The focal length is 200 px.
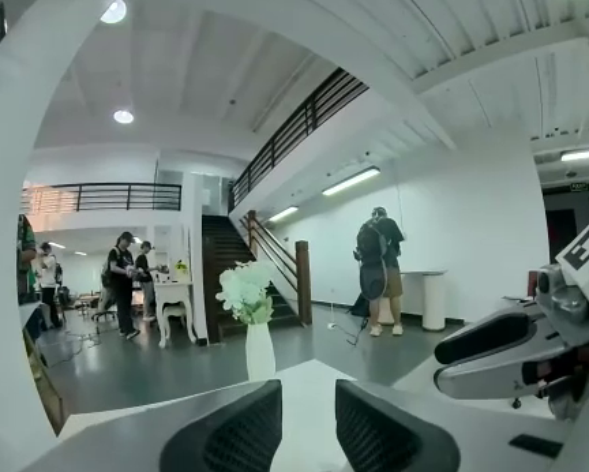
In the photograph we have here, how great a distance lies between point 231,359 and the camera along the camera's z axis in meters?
1.729

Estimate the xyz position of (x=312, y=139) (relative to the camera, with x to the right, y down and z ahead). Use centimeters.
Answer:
(25.0, -138.9, 292.3)

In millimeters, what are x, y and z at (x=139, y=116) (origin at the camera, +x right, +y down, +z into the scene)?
(-4280, -3515, 4891)

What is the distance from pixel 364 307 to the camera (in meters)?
3.074

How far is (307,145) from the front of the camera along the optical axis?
303.0cm

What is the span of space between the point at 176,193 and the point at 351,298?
555.6cm

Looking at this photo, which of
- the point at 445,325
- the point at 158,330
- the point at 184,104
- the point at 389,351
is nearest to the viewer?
the point at 389,351

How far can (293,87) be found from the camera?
15.742ft

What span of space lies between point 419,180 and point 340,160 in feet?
3.958

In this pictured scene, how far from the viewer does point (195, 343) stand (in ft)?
7.163

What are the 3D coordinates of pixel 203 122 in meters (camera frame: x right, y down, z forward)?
(-2.722, -3.526, 5.882)

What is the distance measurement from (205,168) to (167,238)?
2.540 metres

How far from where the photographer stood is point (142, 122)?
4.990 metres

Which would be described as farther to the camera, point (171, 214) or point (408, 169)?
point (171, 214)

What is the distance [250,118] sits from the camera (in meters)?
6.066

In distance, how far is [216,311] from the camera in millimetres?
2268

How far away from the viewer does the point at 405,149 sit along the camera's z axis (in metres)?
2.876

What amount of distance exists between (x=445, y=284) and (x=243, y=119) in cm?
669.2

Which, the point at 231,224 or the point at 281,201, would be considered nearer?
the point at 281,201

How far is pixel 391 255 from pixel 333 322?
1.356 m

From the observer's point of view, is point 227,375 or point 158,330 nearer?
point 227,375

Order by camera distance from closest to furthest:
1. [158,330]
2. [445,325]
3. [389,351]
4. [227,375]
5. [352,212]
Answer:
[227,375]
[389,351]
[445,325]
[158,330]
[352,212]

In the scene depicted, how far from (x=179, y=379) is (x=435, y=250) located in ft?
10.718
